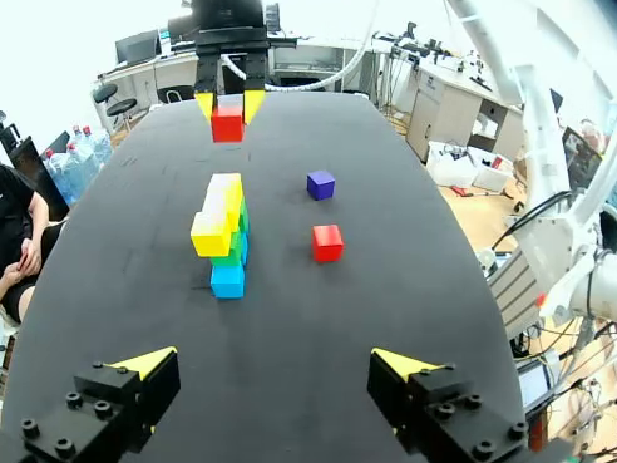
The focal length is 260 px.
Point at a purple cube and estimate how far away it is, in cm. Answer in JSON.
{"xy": [320, 181], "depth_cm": 35.9}
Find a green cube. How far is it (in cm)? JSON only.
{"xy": [233, 257], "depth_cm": 26.4}
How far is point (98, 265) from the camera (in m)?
0.319
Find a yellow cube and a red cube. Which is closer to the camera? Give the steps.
Yellow cube: at (208, 228), depth ≈ 23.0 cm
Red cube: at (326, 237), depth ≈ 29.5 cm
Compare the depths: 23.0 < 29.5
Closer: yellow cube
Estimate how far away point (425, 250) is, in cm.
31.7
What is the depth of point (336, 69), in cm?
217.4
